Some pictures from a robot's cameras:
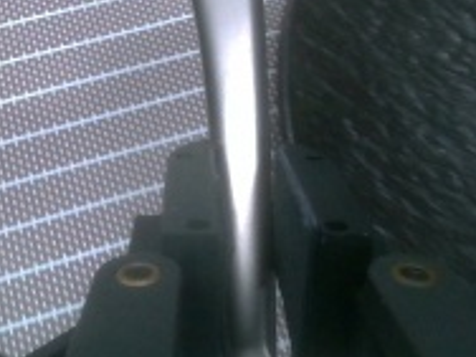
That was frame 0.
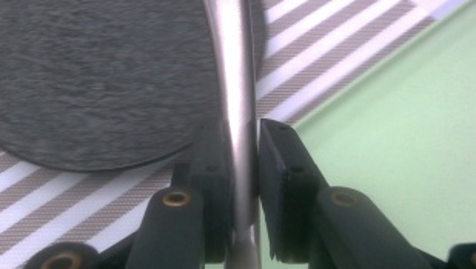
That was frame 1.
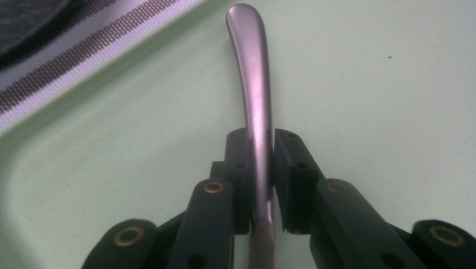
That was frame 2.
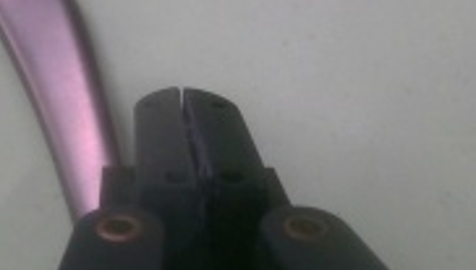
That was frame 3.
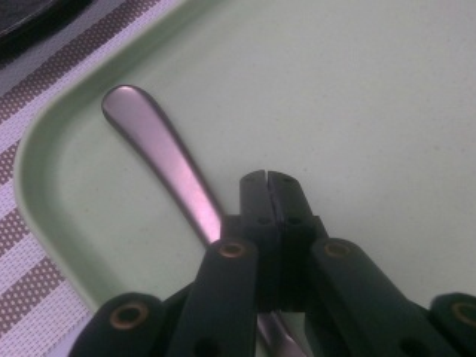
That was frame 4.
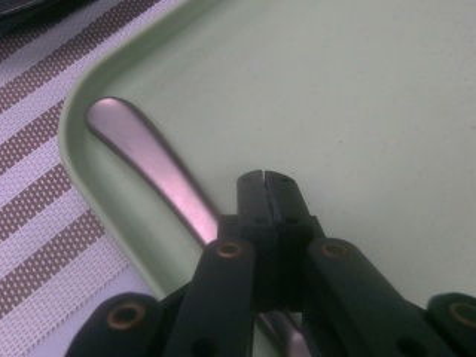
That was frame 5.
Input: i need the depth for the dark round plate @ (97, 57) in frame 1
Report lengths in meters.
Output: I'd estimate 0.222 m.
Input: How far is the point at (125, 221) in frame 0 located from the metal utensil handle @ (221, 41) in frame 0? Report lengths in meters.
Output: I get 0.072 m.
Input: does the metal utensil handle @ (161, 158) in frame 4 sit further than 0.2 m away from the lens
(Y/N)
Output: N
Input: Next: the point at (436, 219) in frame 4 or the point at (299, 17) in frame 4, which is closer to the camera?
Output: It looks like the point at (436, 219) in frame 4 is nearer.
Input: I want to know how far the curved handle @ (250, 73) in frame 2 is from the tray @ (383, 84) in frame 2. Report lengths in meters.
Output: I'd say 0.090 m.
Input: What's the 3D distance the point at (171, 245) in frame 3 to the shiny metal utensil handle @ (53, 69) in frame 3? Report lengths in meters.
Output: It's about 0.056 m.
